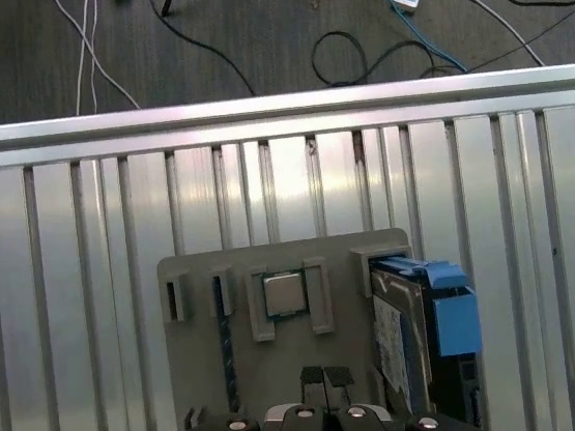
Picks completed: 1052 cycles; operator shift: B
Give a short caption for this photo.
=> Computer parts in a grey holder
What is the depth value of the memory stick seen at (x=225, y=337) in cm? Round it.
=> Approximately 32 cm.
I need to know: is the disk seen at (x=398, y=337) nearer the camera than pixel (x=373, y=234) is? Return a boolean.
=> True
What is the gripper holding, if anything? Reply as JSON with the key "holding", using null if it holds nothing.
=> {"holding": null}
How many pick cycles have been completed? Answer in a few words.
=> 1052 cycles
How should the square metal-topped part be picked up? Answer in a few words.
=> Gently, by its edges
